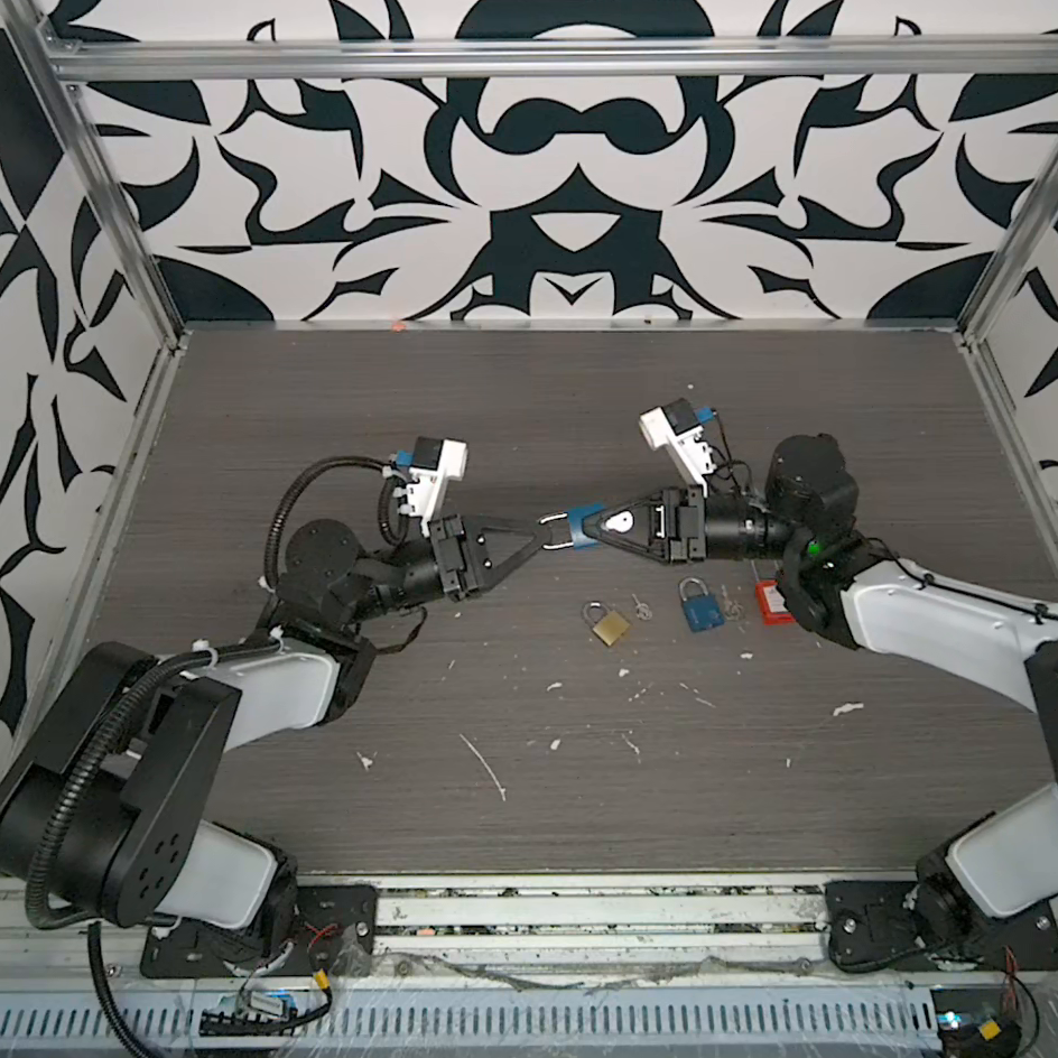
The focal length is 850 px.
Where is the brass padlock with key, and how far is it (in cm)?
(608, 625), 94.7 cm
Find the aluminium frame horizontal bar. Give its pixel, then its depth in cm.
(599, 58), 95.7 cm
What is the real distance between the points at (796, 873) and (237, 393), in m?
0.912
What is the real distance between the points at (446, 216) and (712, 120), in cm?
36.4
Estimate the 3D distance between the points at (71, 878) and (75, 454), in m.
0.713
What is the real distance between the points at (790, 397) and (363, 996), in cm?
86.2
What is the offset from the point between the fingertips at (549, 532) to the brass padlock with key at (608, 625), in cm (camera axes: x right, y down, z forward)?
6.8, 13.0, 19.0
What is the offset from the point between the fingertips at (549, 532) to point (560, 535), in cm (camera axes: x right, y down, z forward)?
1.0, 0.2, -0.2
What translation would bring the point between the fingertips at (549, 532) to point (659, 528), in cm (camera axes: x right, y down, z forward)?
9.5, -0.7, -2.0
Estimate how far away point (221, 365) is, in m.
1.244
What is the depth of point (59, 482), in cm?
101.4
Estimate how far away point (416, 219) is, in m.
1.139
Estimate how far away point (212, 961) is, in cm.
73.4
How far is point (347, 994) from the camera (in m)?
0.726
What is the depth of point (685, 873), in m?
0.795
